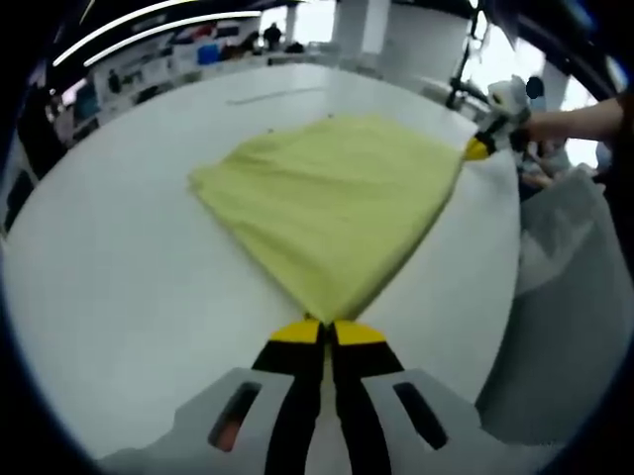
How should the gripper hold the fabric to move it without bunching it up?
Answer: Pinch a corner and keep it taut.
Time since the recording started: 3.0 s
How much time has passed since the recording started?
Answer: 3.0 seconds have passed since the recording started.
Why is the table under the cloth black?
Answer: It isn't black; it's white.
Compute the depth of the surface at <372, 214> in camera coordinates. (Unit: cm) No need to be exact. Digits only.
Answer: 18
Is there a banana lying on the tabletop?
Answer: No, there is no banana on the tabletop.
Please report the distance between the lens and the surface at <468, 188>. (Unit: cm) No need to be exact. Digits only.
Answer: 25
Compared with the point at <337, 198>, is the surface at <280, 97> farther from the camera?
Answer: Yes
